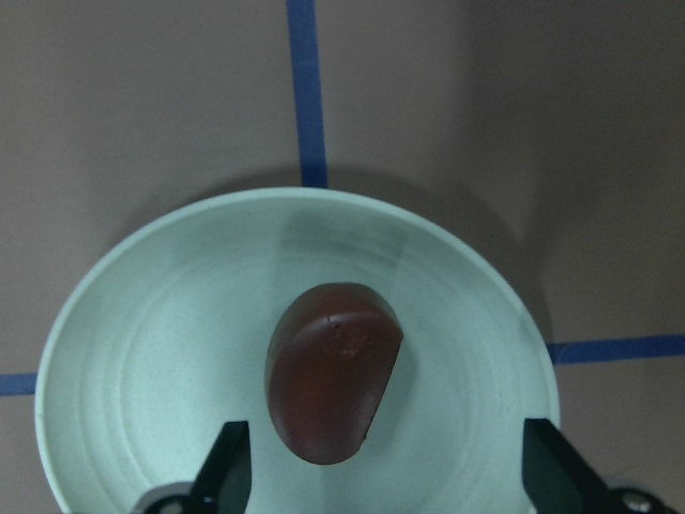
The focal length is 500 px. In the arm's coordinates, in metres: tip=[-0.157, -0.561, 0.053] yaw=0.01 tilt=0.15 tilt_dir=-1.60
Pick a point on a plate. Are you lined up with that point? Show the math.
Plate: at (155, 352)
Going straight down, the gripper lands at: (381, 415)
Gap right in the picture ≈ -0.091 m
Gap up in the picture ≈ 0.009 m
Picture right, in the arm's axes = (cos(yaw), sin(yaw)) = (cos(0.01), sin(0.01)) = (1.000, 0.010)
Picture up, in the arm's axes = (-sin(yaw), cos(yaw)) = (-0.010, 1.000)
Move = gap right * picture right + gap up * picture up = -0.091 * (1.000, 0.010) + 0.009 * (-0.010, 1.000) = (-0.091, 0.008) m
New position = tip + move = (-0.157, -0.561) + (-0.091, 0.008) = (-0.248, -0.553) m
Distance to move = sqrt((-0.091)^2 + 0.008^2) = 0.091 m
Lined up (within 0.02 m)? 0.091 >= 0.02, so no
